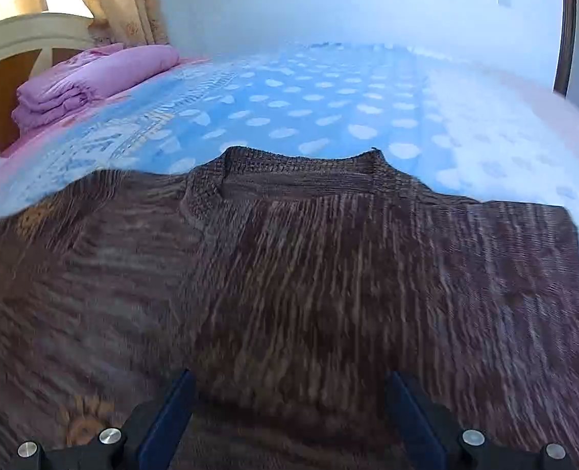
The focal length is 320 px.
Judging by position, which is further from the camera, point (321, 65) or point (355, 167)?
point (321, 65)

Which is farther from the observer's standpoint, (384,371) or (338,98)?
(338,98)

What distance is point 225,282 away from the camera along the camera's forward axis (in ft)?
0.523

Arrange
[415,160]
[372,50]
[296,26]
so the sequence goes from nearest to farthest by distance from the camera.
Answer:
[415,160] → [372,50] → [296,26]

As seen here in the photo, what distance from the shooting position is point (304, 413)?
0.101m

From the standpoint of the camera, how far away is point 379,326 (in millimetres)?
126

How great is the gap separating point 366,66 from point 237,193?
55.7cm

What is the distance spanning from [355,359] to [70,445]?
0.458 ft

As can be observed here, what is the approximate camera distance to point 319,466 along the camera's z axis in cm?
8.5

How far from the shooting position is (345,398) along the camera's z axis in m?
0.104

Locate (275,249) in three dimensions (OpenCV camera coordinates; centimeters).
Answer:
(-0.7, 0.8, 17.3)

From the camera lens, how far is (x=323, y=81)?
1.629ft

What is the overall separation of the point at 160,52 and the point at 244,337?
1.248 meters

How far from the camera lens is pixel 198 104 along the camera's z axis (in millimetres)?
459

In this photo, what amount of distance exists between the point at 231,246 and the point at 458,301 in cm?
12.8

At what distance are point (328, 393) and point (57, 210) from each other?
29.7 centimetres

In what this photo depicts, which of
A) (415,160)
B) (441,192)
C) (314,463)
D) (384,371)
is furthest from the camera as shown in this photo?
(415,160)

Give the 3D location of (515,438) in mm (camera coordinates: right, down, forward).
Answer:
(91, 75, 78)

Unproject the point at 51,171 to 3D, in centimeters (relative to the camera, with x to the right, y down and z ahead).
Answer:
(-35.9, -11.6, 37.0)

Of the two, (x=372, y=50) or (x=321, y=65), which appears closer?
(x=321, y=65)

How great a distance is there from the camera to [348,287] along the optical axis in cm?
14.4

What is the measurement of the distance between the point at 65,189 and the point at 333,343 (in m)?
0.317

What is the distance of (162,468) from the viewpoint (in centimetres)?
6.2
